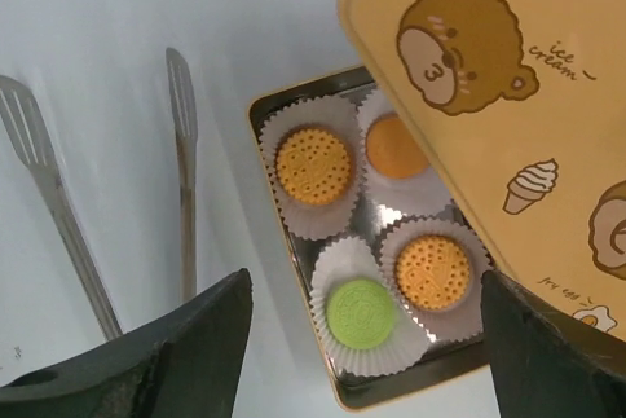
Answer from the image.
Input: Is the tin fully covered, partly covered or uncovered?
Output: Partly covered
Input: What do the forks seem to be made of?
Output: Silvery metal
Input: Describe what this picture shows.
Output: A rectangular tin holding round cookies in white paper cups sits on a pale surface, partly covered by a yellow lid with cartoon bears, with two forks to its left and dark gripper fingers at the bottom.
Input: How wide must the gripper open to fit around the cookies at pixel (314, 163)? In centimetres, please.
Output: Approximately 4.9cm
